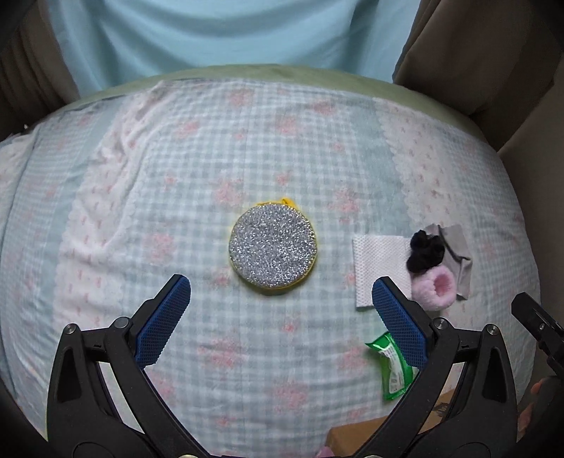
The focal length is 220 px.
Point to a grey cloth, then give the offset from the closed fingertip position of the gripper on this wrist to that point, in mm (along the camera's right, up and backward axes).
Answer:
[458,253], offset (299, -26, -146)

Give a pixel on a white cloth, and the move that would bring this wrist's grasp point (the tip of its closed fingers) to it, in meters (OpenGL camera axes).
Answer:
(378, 264), offset (0.127, -0.028, -0.133)

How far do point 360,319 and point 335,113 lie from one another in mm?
345

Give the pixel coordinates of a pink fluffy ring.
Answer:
[437,287]

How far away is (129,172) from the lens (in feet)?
0.929

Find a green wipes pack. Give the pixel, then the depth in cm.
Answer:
[393,369], 18.4 cm

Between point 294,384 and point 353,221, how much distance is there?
0.225 meters

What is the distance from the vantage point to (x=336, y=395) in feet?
0.640

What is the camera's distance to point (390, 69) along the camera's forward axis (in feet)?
1.882

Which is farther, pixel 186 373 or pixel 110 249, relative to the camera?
pixel 110 249

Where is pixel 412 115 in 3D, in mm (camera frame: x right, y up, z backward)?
(301, 234, -396)

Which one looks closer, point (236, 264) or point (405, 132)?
point (236, 264)

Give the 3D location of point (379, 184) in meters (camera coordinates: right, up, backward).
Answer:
(0.153, 0.052, -0.315)

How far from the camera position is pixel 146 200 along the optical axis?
0.269 metres

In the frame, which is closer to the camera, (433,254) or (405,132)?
(433,254)

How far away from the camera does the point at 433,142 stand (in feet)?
1.230

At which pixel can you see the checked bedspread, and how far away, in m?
(175, 183), 0.283 m

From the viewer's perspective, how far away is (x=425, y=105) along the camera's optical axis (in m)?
0.436

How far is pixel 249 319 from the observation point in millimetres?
227

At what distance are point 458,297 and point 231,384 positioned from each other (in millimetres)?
358

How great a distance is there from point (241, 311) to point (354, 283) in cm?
14.2

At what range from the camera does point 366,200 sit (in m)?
0.301
